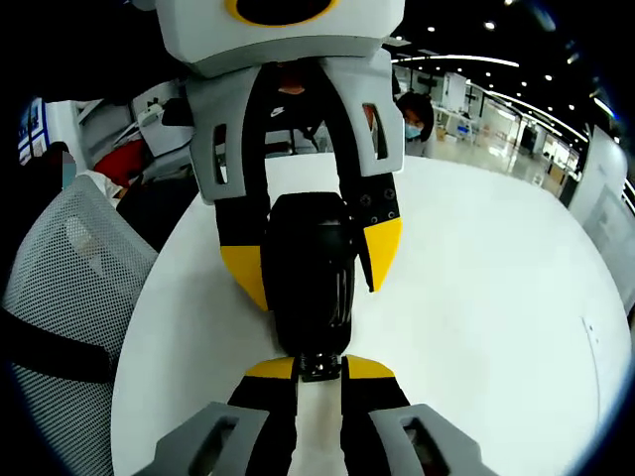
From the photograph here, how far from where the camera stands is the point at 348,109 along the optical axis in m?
0.074

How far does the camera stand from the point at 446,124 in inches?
124.00

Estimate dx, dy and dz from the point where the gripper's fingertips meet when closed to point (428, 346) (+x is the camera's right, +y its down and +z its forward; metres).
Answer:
(0.077, 0.008, 0.006)

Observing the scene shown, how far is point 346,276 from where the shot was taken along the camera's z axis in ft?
0.337

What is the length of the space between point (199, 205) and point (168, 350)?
0.231m

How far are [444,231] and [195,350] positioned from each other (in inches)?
11.02

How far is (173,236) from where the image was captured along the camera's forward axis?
241 mm

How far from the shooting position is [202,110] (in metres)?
0.071

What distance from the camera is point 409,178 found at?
0.312 m

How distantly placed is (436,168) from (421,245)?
263mm

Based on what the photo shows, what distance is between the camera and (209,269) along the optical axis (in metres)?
0.197

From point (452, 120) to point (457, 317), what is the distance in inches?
190.50

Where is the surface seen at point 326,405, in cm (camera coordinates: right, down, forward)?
(0.5, 9.8, 11.1)

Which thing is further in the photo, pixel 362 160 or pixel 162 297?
pixel 162 297

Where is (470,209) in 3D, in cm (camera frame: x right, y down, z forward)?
(22.7, -6.6, 25.1)

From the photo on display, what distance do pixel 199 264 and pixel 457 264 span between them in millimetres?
272

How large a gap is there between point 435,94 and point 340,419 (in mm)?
6001

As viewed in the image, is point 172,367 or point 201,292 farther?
point 201,292

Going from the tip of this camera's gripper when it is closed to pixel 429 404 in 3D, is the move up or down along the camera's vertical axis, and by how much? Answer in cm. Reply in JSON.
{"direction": "down", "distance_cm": 4.0}

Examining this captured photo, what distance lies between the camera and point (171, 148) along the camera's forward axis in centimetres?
89.5

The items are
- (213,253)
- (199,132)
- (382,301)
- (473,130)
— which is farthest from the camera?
(473,130)

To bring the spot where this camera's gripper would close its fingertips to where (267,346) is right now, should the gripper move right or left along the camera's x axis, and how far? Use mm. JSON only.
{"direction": "left", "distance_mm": 42}

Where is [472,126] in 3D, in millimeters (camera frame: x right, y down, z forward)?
(3443, -2858, 3123)

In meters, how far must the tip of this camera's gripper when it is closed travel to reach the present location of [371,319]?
0.045

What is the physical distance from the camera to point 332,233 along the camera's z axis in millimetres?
99

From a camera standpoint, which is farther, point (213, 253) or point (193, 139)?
point (213, 253)

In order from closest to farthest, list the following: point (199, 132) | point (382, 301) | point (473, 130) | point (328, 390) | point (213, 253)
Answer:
point (199, 132)
point (328, 390)
point (382, 301)
point (213, 253)
point (473, 130)
